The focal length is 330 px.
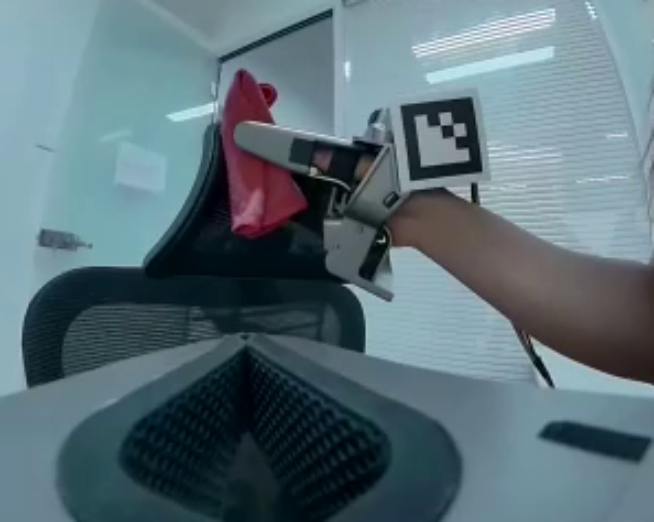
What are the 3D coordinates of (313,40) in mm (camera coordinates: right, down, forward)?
(-21, -1140, 1508)

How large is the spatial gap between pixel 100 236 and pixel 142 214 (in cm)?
24.7

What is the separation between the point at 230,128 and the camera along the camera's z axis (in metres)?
0.26

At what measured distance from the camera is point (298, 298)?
1.747 feet

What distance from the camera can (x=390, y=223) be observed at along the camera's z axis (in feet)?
0.88

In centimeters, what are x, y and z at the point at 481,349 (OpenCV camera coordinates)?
(52.8, 31.3, 118.3)

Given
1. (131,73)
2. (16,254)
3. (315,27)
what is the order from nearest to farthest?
1. (16,254)
2. (131,73)
3. (315,27)

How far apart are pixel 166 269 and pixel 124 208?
56.54 inches

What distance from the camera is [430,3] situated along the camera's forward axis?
3.963 feet

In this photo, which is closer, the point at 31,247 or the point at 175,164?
the point at 31,247

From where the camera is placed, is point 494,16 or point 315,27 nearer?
point 494,16

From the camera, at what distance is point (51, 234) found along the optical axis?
3.726 ft

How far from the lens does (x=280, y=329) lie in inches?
19.73

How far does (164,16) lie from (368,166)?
2.03 metres

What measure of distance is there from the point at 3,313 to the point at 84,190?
660 millimetres

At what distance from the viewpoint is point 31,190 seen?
1036 mm

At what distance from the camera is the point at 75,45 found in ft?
3.42

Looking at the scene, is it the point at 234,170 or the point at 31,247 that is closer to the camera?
the point at 234,170

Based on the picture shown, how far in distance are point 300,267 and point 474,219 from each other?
0.26 metres

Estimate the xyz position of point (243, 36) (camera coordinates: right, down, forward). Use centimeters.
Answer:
(-47.1, -138.3, 170.2)

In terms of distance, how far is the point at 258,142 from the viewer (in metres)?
0.25

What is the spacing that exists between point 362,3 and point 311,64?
1.355 ft

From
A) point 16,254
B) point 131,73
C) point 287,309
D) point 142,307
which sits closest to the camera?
point 142,307
